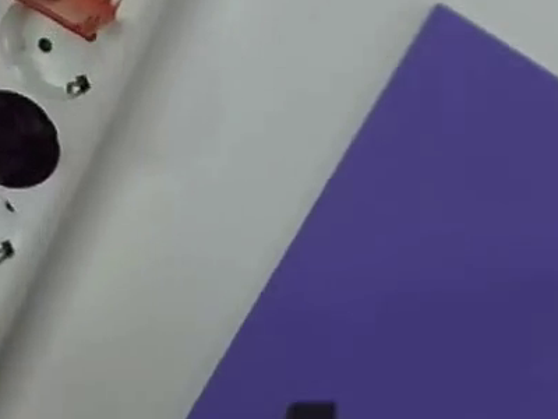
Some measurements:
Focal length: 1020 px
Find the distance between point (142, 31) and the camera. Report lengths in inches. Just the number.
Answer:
16.9
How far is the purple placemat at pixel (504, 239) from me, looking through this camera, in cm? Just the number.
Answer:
44.4
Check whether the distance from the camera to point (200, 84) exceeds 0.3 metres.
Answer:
yes
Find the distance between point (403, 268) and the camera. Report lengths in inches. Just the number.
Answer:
18.0
